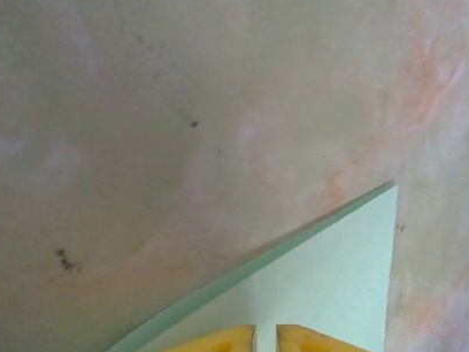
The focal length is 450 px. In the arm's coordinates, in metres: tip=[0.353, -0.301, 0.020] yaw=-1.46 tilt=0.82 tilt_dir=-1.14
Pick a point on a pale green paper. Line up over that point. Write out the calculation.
Pale green paper: pixel (323, 281)
Spot straight below the gripper: (246, 306)
Gap right in the image ≈ 0.027 m
Gap up in the image ≈ -0.004 m
Image right, in the arm's axes = (cos(yaw), sin(yaw)) = (cos(-1.46), sin(-1.46)) = (0.111, -0.994)
Image up, in the arm's axes = (-sin(yaw), cos(yaw)) = (0.994, 0.111)
Move = gap right × image right + gap up × image up = 0.027 × (0.111, -0.994) + (-0.004) × (0.994, 0.111) = (-0.001, -0.027) m
New position = tip + move = (0.353, -0.301) + (-0.001, -0.027) = (0.352, -0.328) m
Length of the move = √((-0.001)² + (-0.027)²) = 0.027 m
Lined up already (within 0.02 m)? 0.027 ≥ 0.02, so no
